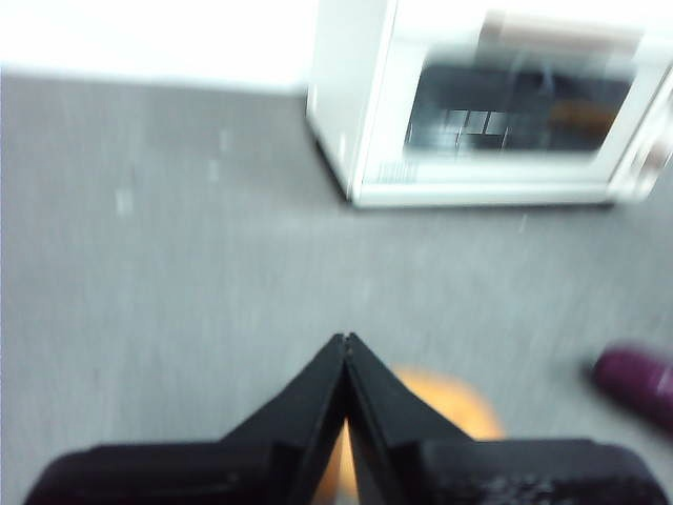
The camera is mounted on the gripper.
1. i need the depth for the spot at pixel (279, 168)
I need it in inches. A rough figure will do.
21 inches
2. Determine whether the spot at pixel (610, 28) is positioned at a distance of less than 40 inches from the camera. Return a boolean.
true
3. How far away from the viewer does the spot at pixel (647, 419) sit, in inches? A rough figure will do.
13 inches
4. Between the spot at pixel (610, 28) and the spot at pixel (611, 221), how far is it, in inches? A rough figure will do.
9 inches
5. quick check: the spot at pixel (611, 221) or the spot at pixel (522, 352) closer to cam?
the spot at pixel (522, 352)
